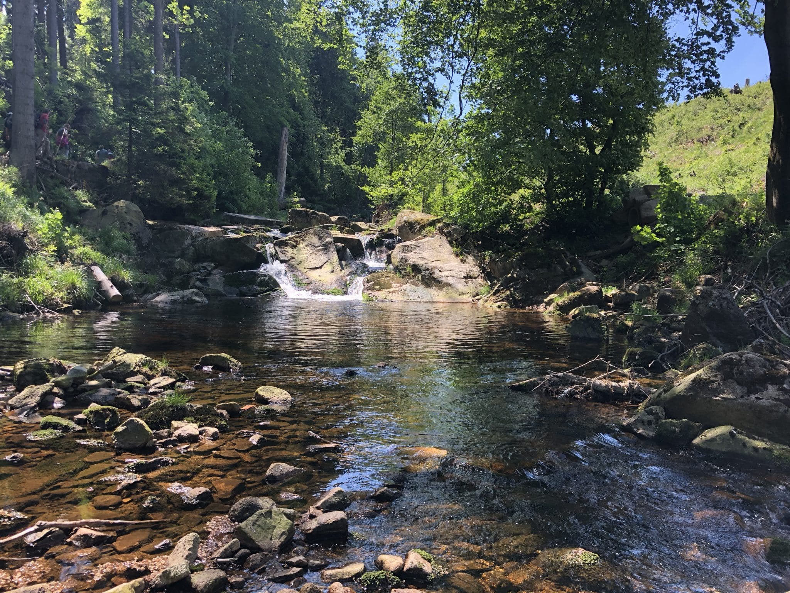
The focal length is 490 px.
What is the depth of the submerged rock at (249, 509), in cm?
365.2
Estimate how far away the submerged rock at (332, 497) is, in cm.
385.9
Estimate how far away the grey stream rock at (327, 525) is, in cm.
344.5
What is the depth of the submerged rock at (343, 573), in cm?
298.4
